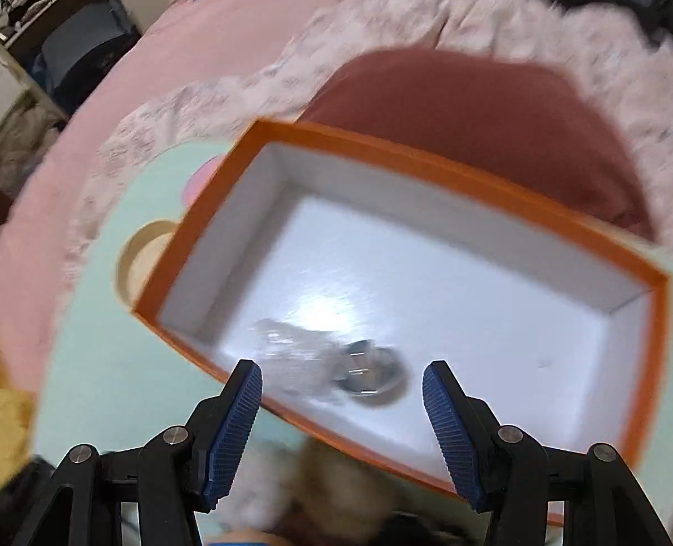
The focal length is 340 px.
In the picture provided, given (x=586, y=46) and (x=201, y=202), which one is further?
(x=586, y=46)

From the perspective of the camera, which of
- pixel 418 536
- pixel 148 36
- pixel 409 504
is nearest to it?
pixel 418 536

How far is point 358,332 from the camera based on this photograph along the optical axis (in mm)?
191

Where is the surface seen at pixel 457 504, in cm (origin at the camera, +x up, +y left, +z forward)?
(-12.5, -6.5, 14.6)

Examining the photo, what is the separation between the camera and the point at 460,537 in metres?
0.134

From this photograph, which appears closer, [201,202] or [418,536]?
[418,536]

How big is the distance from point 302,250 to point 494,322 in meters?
0.124

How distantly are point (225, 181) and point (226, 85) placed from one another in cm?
28.1

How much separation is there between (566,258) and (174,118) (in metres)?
0.390

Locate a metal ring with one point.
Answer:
(372, 371)

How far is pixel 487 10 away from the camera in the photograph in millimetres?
344

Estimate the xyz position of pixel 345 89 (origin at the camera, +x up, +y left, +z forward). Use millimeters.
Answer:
(148, -7, 249)

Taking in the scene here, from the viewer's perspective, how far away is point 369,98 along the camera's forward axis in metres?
0.236

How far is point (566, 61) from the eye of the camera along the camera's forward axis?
346mm

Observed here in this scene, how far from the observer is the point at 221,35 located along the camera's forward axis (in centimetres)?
61.9

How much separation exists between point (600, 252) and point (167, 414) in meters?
0.270

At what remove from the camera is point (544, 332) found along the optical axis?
17.2cm

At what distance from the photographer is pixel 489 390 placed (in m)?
0.167
